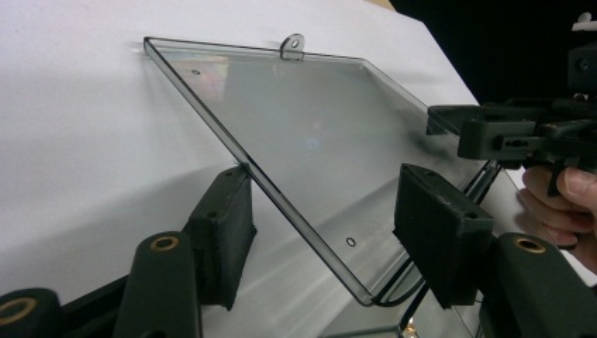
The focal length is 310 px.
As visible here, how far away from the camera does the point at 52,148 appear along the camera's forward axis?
0.088 meters

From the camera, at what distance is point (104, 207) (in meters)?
0.089

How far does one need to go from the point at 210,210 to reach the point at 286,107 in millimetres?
106

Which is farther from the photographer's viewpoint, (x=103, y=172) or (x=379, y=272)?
(x=379, y=272)

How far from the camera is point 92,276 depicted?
80mm

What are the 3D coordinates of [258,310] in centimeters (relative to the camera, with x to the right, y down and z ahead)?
(-1.4, 4.8, 10.3)

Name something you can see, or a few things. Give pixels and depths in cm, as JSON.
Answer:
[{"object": "lid", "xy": [310, 120], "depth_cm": 17.2}]

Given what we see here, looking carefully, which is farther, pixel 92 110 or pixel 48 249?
pixel 92 110

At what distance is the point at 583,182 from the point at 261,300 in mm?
204

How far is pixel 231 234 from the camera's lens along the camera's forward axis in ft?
0.240

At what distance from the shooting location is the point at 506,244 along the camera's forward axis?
0.062 meters

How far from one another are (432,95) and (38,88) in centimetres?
34.3

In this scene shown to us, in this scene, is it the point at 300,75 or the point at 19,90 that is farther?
the point at 300,75

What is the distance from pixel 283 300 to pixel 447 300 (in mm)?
60

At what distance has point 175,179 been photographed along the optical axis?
0.107 m

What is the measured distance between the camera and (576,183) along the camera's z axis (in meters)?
0.184

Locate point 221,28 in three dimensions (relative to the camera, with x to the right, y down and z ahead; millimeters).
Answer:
(-41, -75, 162)

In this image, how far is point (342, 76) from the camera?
0.223m
